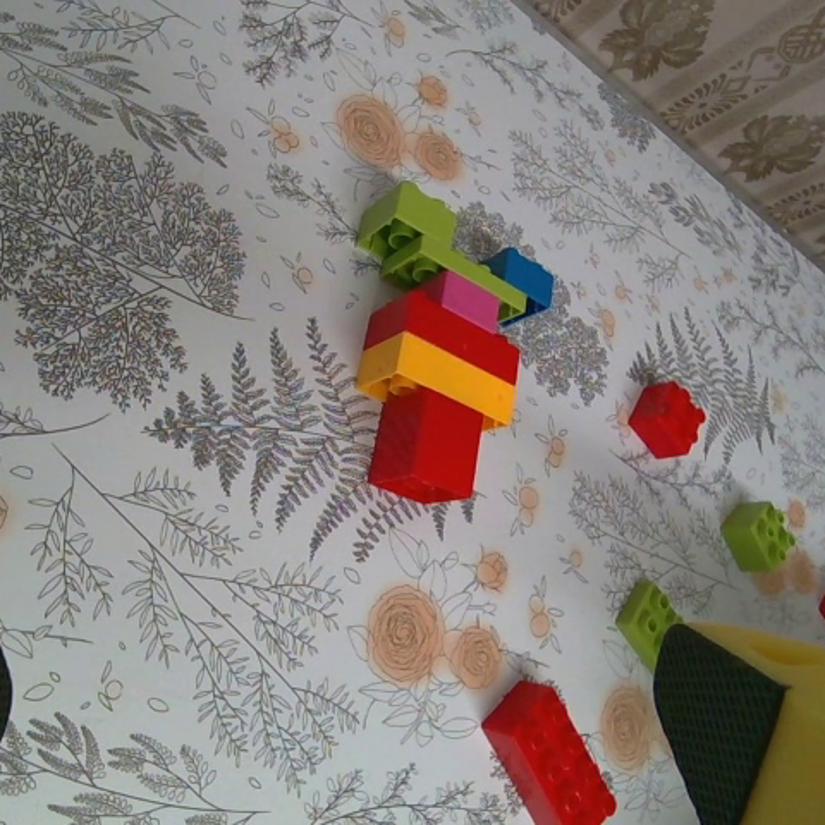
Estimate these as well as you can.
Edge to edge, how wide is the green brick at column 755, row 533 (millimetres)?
34 millimetres

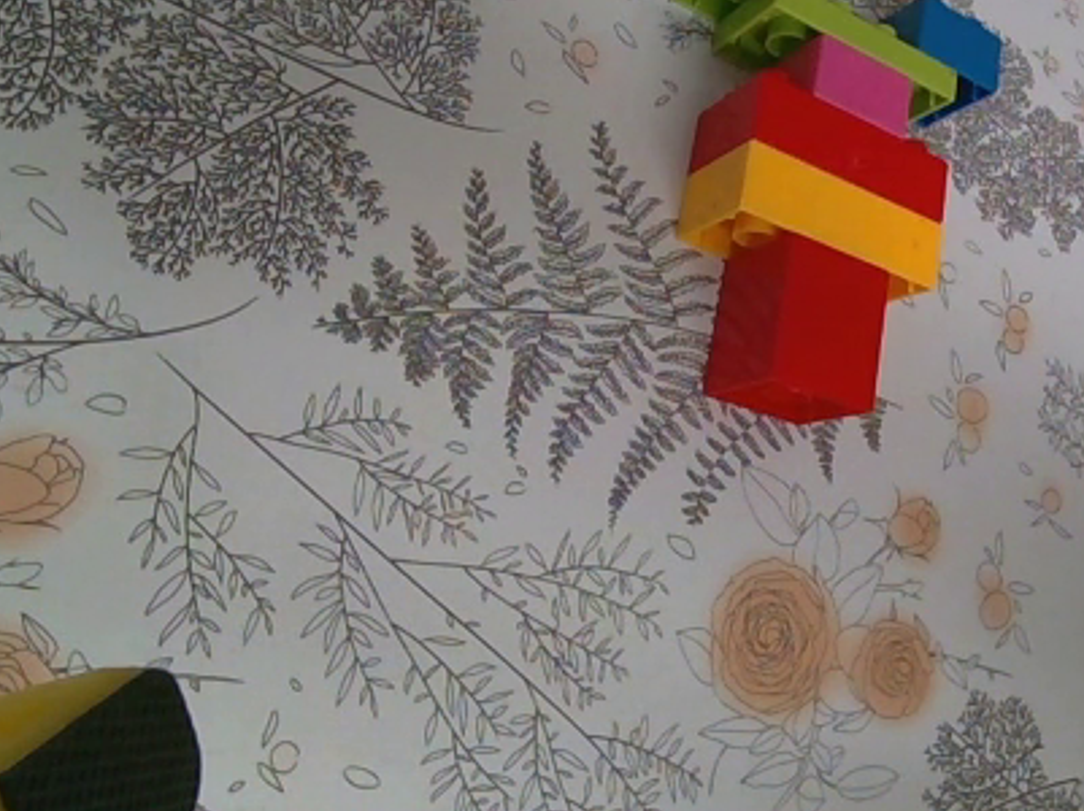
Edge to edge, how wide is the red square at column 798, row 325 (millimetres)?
42 millimetres

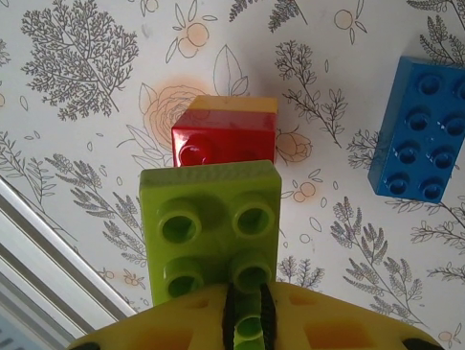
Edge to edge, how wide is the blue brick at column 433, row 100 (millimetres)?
35 millimetres

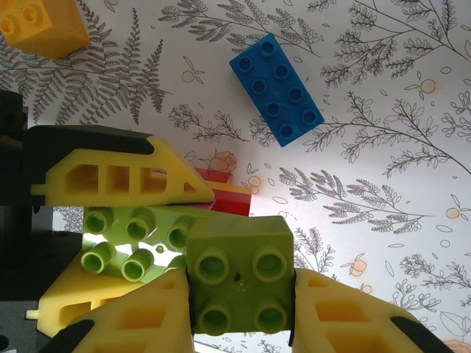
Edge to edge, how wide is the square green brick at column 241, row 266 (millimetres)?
31 millimetres

